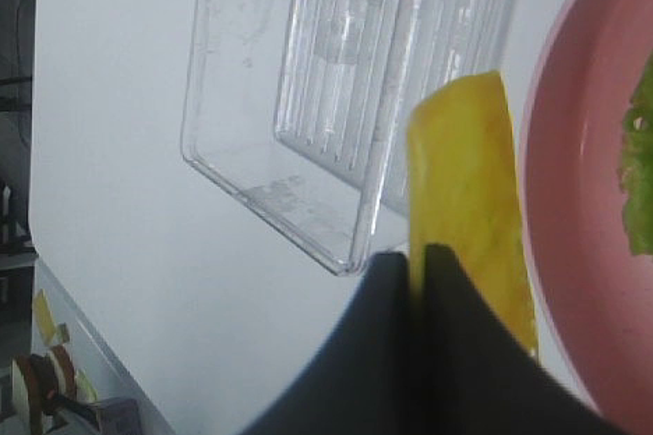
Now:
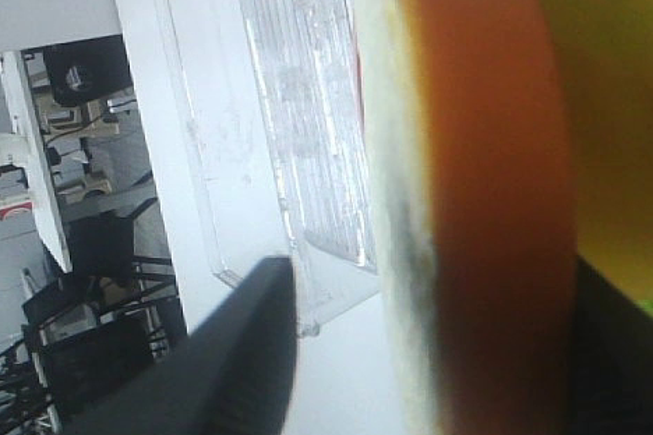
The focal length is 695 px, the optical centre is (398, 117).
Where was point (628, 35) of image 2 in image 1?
out of view
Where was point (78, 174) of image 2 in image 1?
out of view
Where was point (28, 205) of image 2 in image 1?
out of view
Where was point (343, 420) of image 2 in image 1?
[276, 337]
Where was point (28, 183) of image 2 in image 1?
out of view
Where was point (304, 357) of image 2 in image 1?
[237, 261]
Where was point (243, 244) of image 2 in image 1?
[221, 132]
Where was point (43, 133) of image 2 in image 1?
out of view
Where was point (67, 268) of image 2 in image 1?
out of view
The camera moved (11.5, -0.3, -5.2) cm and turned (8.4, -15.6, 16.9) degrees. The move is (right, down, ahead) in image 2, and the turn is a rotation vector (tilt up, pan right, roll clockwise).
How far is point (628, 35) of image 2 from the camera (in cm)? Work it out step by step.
Same point in image 1: out of view, so can't triangulate
Estimated depth ~ 14.7 cm
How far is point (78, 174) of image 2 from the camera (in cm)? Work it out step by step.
Same point in image 1: out of view, so can't triangulate
Estimated depth ~ 474.1 cm
